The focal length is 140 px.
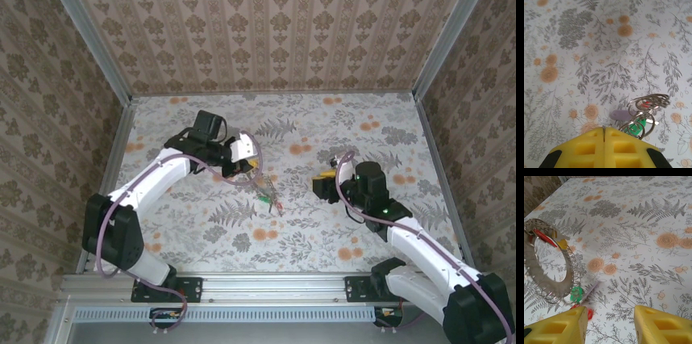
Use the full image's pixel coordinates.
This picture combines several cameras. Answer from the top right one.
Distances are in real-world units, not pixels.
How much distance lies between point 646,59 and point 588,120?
18.5 cm

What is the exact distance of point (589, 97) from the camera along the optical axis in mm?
291

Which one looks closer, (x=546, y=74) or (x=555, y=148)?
(x=555, y=148)

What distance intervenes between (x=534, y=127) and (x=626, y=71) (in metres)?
0.228

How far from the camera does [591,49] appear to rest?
1.117 ft

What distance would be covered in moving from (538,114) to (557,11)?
1.041 feet

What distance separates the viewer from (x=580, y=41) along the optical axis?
1.164 feet

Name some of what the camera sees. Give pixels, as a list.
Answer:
- keyring [656, 97]

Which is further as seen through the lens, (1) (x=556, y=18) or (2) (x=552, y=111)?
(1) (x=556, y=18)

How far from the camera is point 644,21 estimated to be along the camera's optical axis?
1.177 ft

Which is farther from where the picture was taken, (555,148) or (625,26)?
(625,26)

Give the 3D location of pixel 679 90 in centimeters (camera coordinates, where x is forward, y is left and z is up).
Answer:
(27.7, -14.2, -1.3)

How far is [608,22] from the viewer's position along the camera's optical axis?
371 millimetres

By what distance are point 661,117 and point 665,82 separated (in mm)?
73

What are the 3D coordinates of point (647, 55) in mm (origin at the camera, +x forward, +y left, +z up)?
(316, -90, 65)

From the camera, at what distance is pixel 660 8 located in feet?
1.217

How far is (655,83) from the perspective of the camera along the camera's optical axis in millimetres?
288

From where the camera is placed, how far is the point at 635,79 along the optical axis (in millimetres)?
296
